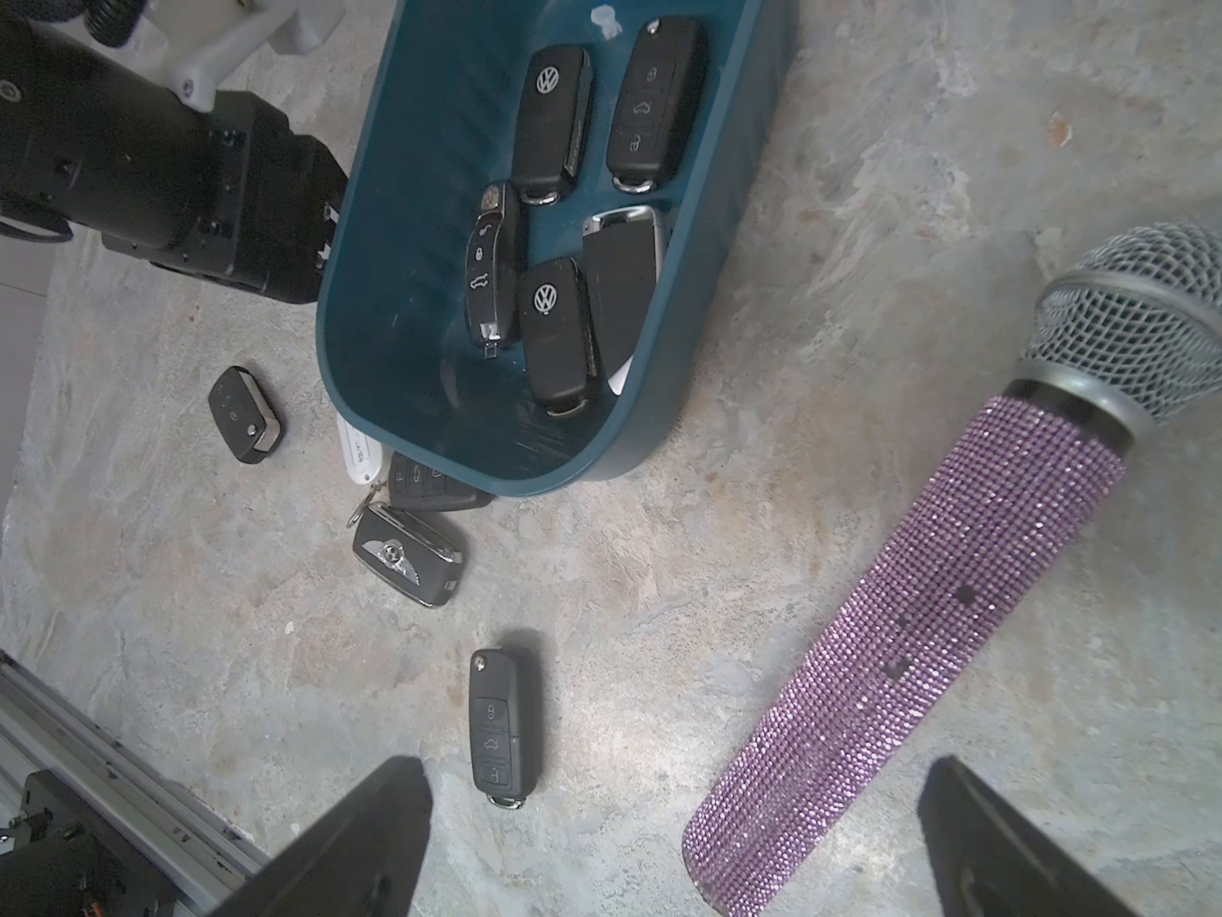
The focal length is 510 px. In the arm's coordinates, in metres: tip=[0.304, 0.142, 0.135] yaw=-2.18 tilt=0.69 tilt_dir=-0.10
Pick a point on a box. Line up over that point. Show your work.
Box: at (410, 239)
Where the gripper would land: (789, 652)
Error right in the picture ≈ -0.175 m
Error up in the picture ≈ 0.180 m
Picture right, in the arm's axes = (cos(yaw), sin(yaw)) = (cos(-2.18), sin(-2.18)) = (-0.572, -0.820)
Picture up, in the arm's axes = (-sin(yaw), cos(yaw)) = (0.820, -0.572)
Move = error right * picture right + error up * picture up = -0.175 * (-0.572, -0.820) + 0.180 * (0.820, -0.572) = (0.248, 0.041) m
Target = tip + move = (0.304, 0.142) + (0.248, 0.041) = (0.552, 0.183) m
Distance to move = sqrt(0.248^2 + 0.041^2) = 0.251 m
Lined up already (within 0.02 m)? 0.251 >= 0.02, so no
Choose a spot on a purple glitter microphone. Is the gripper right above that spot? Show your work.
Purple glitter microphone: at (948, 596)
Where the gripper would land: (789, 652)
Error right in the picture ≈ 0.055 m
Error up in the picture ≈ 0.026 m
Picture right, in the arm's axes = (cos(yaw), sin(yaw)) = (cos(-2.18), sin(-2.18)) = (-0.572, -0.820)
Picture up, in the arm's axes = (-sin(yaw), cos(yaw)) = (0.820, -0.572)
Move = error right * picture right + error up * picture up = 0.055 * (-0.572, -0.820) + 0.026 * (0.820, -0.572) = (-0.010, -0.060) m
Target = tip + move = (0.304, 0.142) + (-0.010, -0.060) = (0.294, 0.082) m
Distance to move = sqrt((-0.010)^2 + (-0.060)^2) = 0.061 m
Lined up (within 0.02 m)? 0.061 >= 0.02, so no
